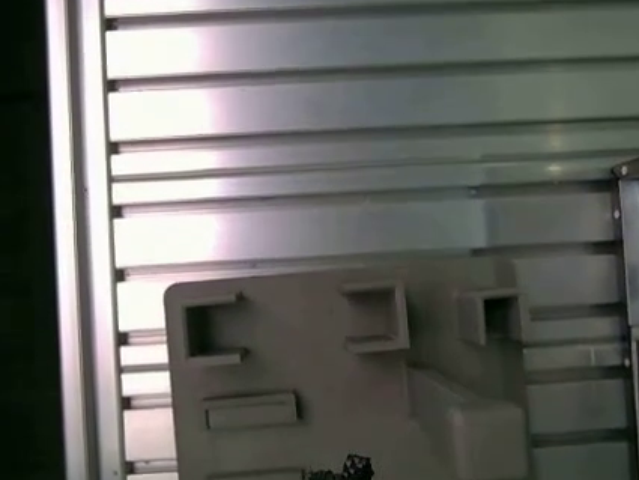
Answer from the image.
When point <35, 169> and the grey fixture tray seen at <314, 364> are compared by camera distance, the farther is point <35, 169>.
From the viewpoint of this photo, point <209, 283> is 36.2 cm away.
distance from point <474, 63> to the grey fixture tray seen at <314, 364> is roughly 21.5 cm
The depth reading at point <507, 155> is 38.3 cm.
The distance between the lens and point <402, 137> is 38.0 cm.
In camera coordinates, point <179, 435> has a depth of 35.2 cm.
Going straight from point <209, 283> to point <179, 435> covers 9.4 cm.
